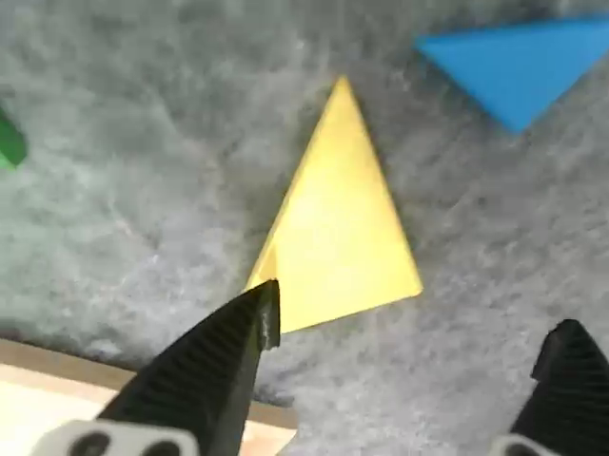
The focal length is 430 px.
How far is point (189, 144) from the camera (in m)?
0.111
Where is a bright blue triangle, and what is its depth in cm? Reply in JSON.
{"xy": [514, 66], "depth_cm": 9.7}
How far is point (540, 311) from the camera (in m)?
0.157
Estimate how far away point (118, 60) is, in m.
0.098
